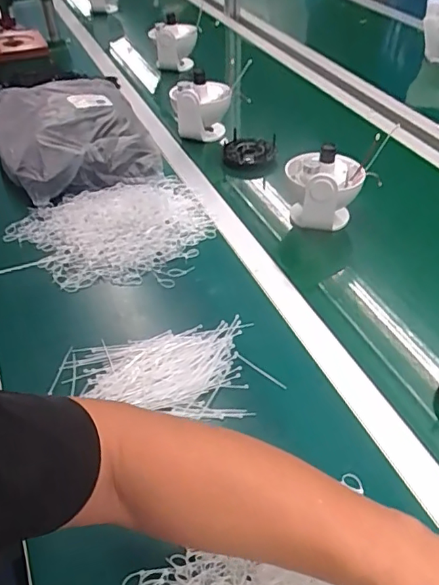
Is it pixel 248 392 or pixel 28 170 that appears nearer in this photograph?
pixel 248 392

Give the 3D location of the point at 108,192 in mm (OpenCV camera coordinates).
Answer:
(-184, -159, 898)

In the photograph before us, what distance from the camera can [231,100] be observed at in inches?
43.10

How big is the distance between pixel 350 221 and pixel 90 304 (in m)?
0.422

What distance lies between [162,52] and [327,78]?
50.2 centimetres

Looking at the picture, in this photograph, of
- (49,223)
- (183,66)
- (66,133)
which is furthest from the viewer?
(183,66)

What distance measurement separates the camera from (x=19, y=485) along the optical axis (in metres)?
0.265

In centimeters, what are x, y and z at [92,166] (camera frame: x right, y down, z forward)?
(-21.7, -21.0, 93.9)

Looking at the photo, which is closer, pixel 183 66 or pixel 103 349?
pixel 103 349

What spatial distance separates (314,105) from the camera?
111.8cm

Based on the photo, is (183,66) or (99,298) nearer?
(99,298)

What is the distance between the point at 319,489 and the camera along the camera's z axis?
0.327 meters

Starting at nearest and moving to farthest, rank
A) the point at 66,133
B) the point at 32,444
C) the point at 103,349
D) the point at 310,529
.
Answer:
1. the point at 32,444
2. the point at 310,529
3. the point at 103,349
4. the point at 66,133

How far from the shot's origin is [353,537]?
30.9 cm

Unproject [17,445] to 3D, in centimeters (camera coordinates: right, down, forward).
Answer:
(-11.1, 8.5, 27.7)

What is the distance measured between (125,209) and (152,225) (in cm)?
4.9

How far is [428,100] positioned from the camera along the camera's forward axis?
1456mm

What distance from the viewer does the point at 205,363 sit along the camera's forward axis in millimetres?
599

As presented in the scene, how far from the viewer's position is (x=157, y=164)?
958 millimetres

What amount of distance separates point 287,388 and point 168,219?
1.231 ft

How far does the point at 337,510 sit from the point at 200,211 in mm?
622

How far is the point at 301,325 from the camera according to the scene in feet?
2.557

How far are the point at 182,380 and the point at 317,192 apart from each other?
36.3 cm
